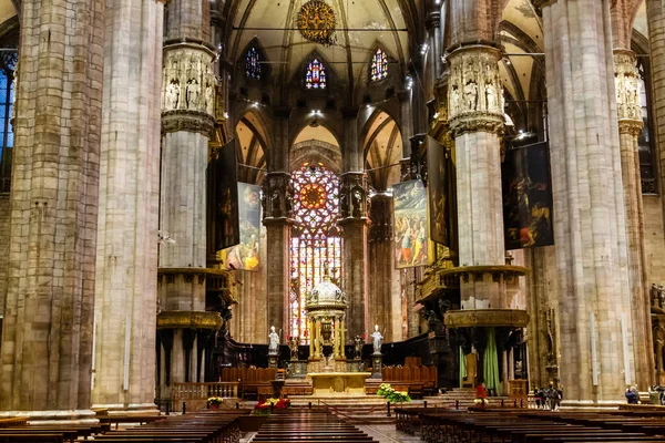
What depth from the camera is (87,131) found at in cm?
1491

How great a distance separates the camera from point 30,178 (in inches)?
559

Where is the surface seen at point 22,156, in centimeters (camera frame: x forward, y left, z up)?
(1439, 534, 112)

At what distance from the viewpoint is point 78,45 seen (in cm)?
1495

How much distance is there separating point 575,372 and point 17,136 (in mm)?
14830

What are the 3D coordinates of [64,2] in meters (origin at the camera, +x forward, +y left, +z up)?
(15.02, 4.82, 3.94)

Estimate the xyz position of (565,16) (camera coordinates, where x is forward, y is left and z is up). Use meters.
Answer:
(23.42, -6.54, 5.77)

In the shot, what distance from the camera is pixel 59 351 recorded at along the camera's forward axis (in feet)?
45.2

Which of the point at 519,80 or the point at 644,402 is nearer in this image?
the point at 644,402

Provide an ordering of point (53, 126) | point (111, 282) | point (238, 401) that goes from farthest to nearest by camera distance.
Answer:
point (238, 401)
point (111, 282)
point (53, 126)

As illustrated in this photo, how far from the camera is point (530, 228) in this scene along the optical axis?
32844 mm

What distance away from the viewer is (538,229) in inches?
1280

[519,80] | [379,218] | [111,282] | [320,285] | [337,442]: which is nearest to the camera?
[337,442]

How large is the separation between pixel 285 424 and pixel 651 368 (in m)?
21.3

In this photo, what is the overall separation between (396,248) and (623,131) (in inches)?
508

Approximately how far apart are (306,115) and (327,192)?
813 centimetres

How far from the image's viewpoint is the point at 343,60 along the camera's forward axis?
5722 centimetres

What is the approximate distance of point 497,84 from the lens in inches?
1362

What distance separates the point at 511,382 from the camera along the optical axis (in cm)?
3120

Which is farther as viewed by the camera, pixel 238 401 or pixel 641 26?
pixel 641 26

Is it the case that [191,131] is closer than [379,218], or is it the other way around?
[191,131]

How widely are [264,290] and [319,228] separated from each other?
6174 millimetres

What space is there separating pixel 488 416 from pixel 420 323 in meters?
34.9
